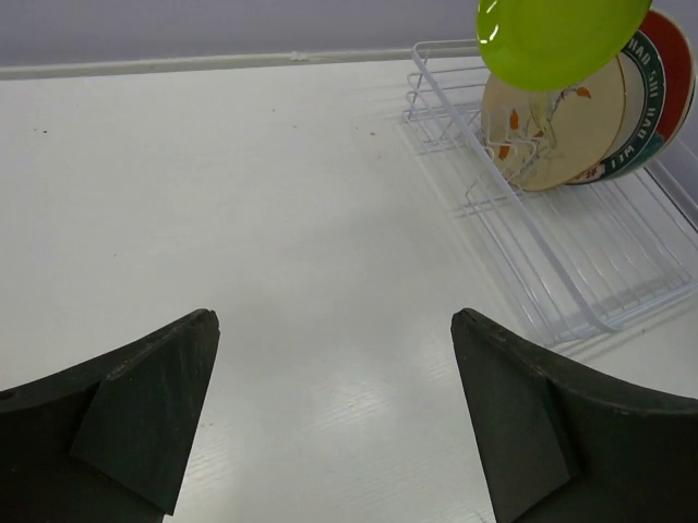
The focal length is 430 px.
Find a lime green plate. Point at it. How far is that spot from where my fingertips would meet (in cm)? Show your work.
Where the fingertips would meet: at (335, 314), depth ≈ 14.9 cm
Lime green plate: at (539, 44), depth ≈ 37.9 cm
Ahead = object depth - fingertip depth = 37.9 - 14.9 = 23.0 cm
Right of the fingertips ≈ 17.4 cm
Down from the fingertips ≈ -21.7 cm
Total distance = √(ahead² + right² + down²) = √(23.0² + 17.4² + (-21.7)²) = 36.1 cm
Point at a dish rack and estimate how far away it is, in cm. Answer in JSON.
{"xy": [587, 260], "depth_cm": 57.1}
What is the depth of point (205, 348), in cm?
13.8
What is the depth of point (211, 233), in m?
0.462
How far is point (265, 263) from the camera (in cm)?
46.0
